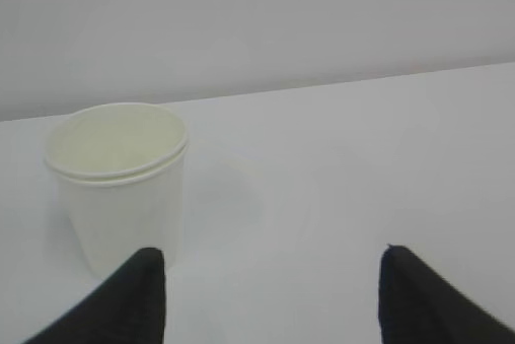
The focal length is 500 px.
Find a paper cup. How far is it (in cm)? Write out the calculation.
Position in the image: (120, 185)
Endpoints: (63, 203), (183, 166)
Span in the image = sqrt((183 - 63)^2 + (203 - 166)^2) = 126 px
Actual span: about 6.4 cm
Depth = focal length * actual span / span in the image = 500 * 6.4 / 126 = 25.4 cm
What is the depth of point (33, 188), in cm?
36.0
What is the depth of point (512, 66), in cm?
57.5
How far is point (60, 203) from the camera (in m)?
0.347
